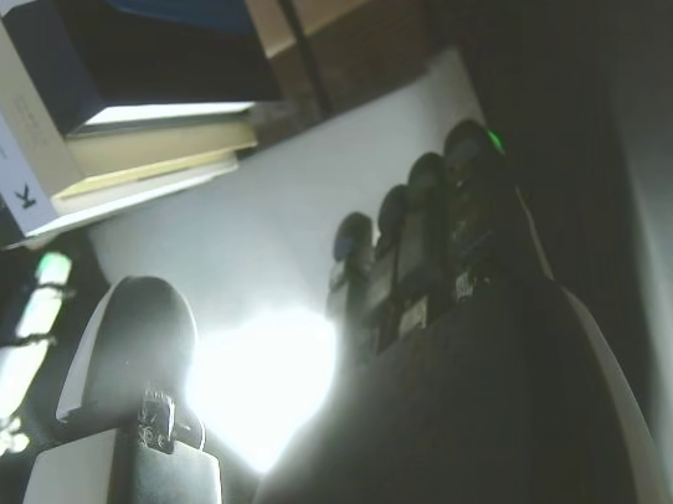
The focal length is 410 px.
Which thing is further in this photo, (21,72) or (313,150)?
(313,150)

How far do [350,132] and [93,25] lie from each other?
241mm

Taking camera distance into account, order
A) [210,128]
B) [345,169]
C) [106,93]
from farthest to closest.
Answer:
1. [345,169]
2. [210,128]
3. [106,93]

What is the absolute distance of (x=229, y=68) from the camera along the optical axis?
26.1cm

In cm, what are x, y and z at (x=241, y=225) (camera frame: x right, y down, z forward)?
(-10.6, -2.9, 47.1)

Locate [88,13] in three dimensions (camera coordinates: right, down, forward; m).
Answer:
(-0.103, -0.100, 0.185)

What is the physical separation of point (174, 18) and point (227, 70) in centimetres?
3.8

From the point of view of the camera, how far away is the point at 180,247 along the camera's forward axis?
51.2cm

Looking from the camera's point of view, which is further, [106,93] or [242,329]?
[242,329]

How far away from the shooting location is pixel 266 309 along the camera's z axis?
494 mm

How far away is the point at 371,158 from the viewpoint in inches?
15.59

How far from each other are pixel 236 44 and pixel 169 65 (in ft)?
0.22

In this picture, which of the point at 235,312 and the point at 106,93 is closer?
the point at 106,93

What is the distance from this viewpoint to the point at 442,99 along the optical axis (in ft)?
1.25

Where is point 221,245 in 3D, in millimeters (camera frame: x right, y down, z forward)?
(-133, -7, 490)

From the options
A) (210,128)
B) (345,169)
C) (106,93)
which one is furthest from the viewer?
(345,169)

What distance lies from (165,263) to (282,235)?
17.5 cm

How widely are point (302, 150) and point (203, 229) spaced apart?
159 mm

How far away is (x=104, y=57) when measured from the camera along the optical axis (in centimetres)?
18.6

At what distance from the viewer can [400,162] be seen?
15.23 inches

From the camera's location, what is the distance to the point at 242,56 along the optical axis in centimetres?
27.5

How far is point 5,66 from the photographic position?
195mm

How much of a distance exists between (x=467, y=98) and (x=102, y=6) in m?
0.31
